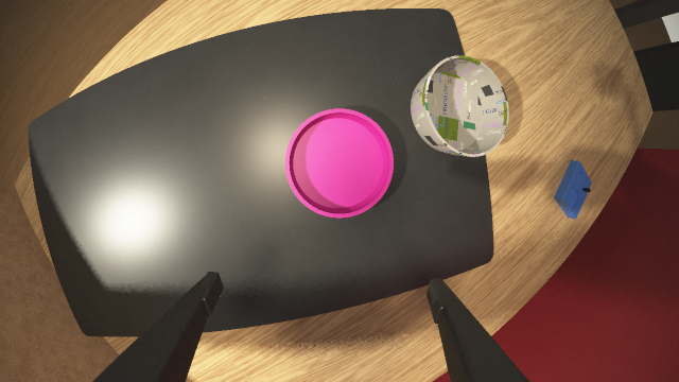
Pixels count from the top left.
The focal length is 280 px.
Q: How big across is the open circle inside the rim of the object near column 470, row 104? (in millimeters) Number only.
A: 110
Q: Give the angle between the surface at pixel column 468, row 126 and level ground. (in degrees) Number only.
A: 0
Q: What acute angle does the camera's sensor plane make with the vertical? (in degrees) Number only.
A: 80
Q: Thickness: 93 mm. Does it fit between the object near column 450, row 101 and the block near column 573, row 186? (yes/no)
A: Yes
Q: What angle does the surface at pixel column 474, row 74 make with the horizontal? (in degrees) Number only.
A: 85
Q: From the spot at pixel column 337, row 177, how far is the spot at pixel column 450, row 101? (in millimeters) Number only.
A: 171
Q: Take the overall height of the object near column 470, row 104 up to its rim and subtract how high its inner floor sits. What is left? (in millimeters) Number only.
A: 46
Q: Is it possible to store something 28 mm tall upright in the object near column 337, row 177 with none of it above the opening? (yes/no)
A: No
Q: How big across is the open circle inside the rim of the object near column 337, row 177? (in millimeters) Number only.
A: 109
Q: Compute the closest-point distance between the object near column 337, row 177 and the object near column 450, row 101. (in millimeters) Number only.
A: 41
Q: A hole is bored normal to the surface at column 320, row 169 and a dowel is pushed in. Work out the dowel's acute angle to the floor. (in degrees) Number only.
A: 90
